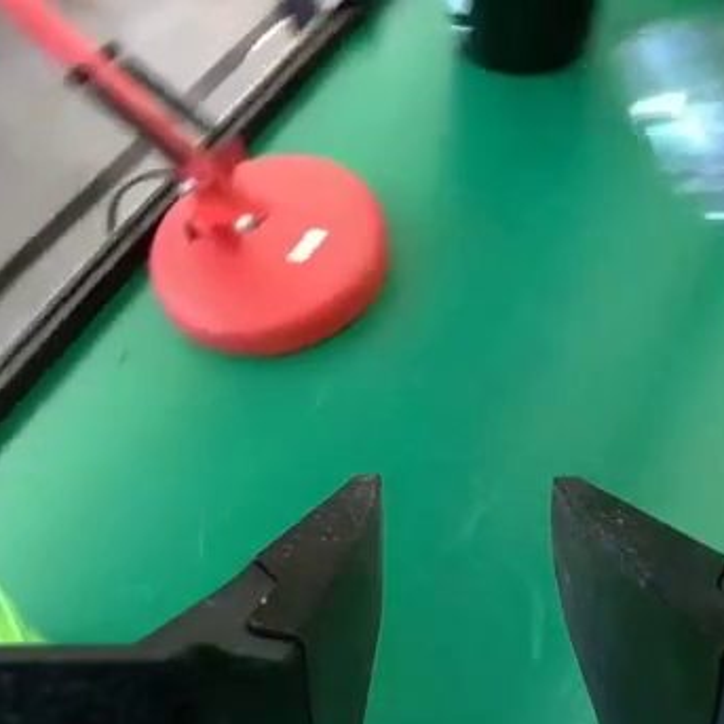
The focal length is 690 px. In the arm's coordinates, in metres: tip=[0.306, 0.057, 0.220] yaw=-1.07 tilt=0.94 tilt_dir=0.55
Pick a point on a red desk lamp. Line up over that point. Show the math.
Red desk lamp: at (267, 260)
Where the gripper would land: (464, 719)
Offset right in the image: about -0.106 m
Offset up in the image: about 0.243 m
Image right, in the arm's axes = (cos(yaw), sin(yaw)) = (cos(-1.07), sin(-1.07)) = (0.480, -0.877)
Image up, in the arm's axes = (-sin(yaw), cos(yaw)) = (0.877, 0.480)
Move = offset right * image right + offset up * image up = -0.106 * (0.480, -0.877) + 0.243 * (0.877, 0.480) = (0.162, 0.210) m
Goal = tip + move = (0.306, 0.057) + (0.162, 0.210) = (0.468, 0.267) m
Distance to move = sqrt(0.162^2 + 0.210^2) = 0.265 m
Lined up to begin with (within 0.02 m)? 0.265 >= 0.02, so no
